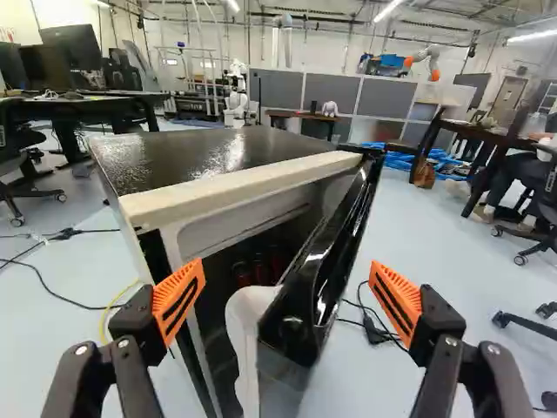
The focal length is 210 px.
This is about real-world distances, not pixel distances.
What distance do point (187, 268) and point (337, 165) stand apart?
0.33 metres

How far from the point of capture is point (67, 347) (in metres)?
0.78

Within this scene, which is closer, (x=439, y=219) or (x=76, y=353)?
(x=76, y=353)

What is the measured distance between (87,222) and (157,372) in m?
1.37

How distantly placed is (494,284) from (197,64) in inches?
278.89

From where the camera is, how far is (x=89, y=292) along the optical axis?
1.01m

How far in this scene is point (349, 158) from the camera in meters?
0.42

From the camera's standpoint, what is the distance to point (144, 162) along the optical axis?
12.27 inches

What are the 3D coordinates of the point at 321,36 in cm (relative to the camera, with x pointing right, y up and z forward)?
(102.0, 526.8, 598.1)

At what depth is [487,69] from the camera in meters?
5.55

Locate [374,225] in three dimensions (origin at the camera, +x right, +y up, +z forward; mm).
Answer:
(754, -69, 1781)

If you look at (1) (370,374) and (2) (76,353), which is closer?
(2) (76,353)

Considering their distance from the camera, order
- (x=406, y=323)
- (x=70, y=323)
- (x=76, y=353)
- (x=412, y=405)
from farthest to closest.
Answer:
(x=70, y=323), (x=412, y=405), (x=406, y=323), (x=76, y=353)

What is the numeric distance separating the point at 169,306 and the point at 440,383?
0.14 meters

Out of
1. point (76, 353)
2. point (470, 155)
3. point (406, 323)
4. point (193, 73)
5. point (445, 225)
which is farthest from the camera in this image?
point (193, 73)

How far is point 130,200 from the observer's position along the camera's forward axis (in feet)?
0.69

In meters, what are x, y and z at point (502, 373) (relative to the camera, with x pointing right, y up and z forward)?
(0.094, -0.068, 0.086)

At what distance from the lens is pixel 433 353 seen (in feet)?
0.32

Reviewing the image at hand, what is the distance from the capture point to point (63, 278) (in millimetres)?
1065

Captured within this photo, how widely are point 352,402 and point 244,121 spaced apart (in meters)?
3.03

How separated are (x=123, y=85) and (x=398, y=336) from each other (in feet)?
11.11

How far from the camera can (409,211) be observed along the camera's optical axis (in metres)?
2.05

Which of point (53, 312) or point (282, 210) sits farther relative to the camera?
point (53, 312)
